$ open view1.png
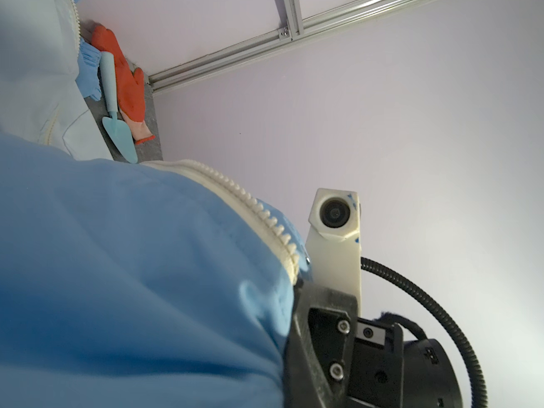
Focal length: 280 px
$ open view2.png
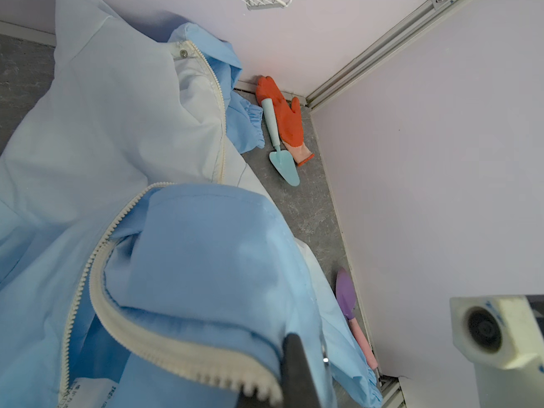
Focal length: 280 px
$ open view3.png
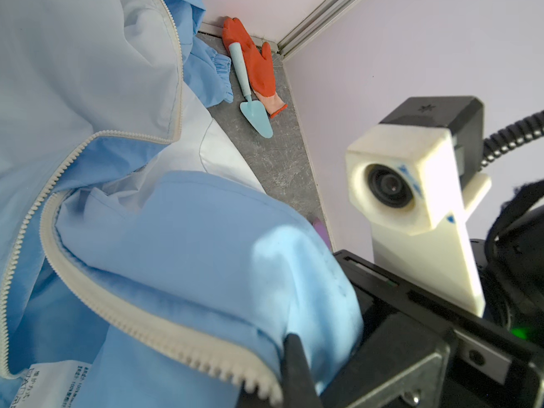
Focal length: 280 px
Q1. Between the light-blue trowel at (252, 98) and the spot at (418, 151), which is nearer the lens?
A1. The spot at (418, 151).

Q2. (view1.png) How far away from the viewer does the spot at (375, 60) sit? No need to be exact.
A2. Roughly 65 cm.

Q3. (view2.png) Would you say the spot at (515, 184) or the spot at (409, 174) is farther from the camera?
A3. The spot at (409, 174).

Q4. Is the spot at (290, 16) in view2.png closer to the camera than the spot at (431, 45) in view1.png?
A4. Yes.

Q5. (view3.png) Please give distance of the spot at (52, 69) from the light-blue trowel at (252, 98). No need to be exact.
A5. Roughly 39 cm.

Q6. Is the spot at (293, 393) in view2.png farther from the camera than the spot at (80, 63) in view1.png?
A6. No.

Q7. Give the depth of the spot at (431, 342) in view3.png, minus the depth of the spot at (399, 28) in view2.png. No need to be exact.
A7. -51 cm.

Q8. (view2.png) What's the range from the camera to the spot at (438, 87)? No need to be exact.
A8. Roughly 58 cm.

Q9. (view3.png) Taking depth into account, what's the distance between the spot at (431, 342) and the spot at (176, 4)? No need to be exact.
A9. Roughly 51 cm.

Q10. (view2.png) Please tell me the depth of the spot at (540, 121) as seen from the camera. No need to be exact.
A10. Roughly 48 cm.

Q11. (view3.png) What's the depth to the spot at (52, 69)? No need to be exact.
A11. Roughly 28 cm.

